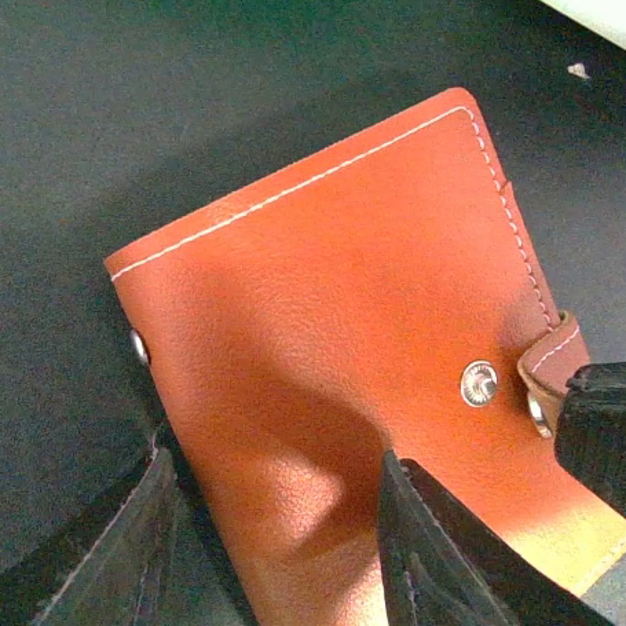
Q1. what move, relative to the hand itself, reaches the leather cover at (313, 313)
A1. right 0.2 in / up 1.1 in / forward 0.5 in

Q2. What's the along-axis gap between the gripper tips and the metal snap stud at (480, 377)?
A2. 0.6 in

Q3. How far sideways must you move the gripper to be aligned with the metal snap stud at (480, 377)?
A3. right 1.5 in

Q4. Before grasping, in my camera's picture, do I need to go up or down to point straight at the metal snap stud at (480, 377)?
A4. up

